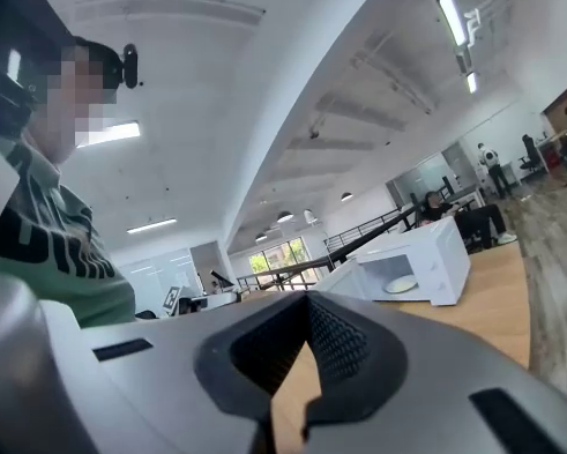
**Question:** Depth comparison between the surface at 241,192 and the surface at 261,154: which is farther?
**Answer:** the surface at 241,192

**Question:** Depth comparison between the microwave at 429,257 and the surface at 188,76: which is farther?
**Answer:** the surface at 188,76

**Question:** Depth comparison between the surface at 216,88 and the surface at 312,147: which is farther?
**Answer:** the surface at 312,147

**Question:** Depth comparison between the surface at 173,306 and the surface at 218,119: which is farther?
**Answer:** the surface at 218,119

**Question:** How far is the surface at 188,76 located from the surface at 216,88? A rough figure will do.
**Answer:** around 0.4 meters

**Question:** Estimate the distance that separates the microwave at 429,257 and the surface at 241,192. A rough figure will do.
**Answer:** around 2.6 meters

